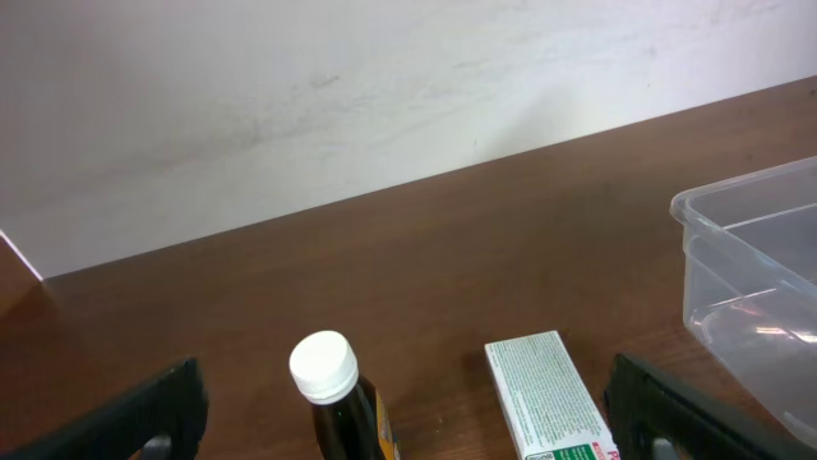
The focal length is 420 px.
(1) Which object is more distant from the gripper's fingertips, the bottle or the white cap at pixel x=322, y=358?
[1] the white cap
[2] the bottle
Solution: [2] the bottle
(2) As seen in the picture, which way should the gripper move horizontally to make room between itself and the white-and-green cardboard box at pixel x=559, y=432?
[1] left
[2] right
Solution: [1] left
(3) To place the white cap at pixel x=322, y=358 at the white-and-green cardboard box at pixel x=559, y=432, would a person move it down or up in the picture?
[1] down
[2] up
Solution: [1] down
